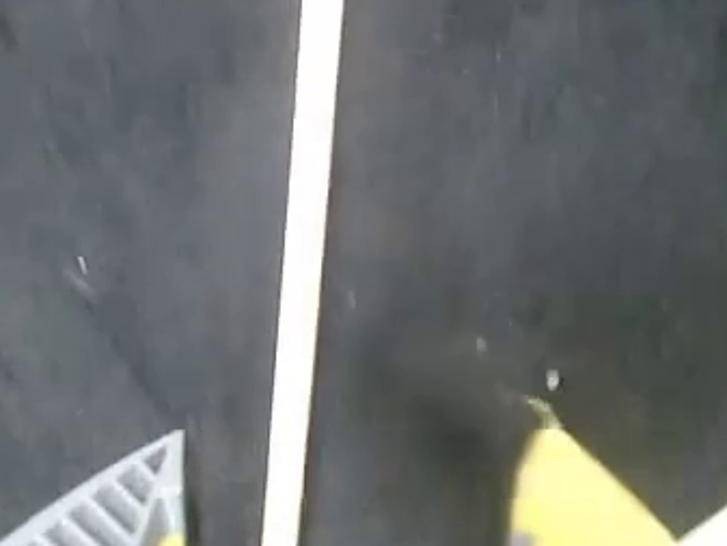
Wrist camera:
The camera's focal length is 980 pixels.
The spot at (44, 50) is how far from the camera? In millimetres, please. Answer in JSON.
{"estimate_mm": 143}
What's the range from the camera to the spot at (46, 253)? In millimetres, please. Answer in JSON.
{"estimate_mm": 149}
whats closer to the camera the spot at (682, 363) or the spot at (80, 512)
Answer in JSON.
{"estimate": "spot at (80, 512)"}
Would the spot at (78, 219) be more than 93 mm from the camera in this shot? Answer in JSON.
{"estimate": true}
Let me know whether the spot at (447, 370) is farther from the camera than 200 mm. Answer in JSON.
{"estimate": false}
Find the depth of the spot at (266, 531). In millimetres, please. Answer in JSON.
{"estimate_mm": 159}
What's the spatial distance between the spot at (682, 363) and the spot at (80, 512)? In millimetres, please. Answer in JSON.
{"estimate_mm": 98}
